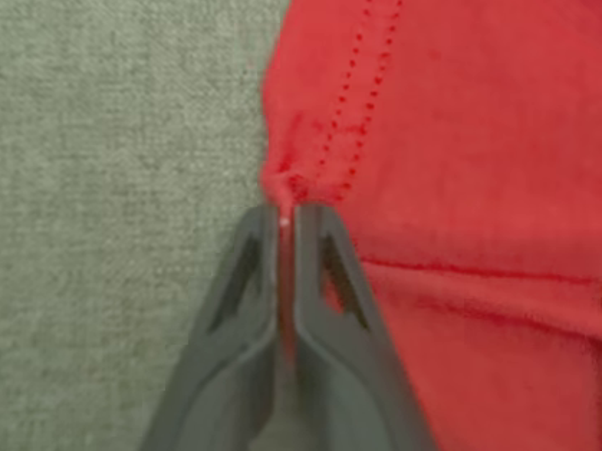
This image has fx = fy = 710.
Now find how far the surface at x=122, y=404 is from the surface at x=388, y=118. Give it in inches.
2.2 inches
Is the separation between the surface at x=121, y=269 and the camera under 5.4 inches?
yes
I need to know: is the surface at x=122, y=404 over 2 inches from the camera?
yes
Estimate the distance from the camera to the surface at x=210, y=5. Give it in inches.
4.3 inches
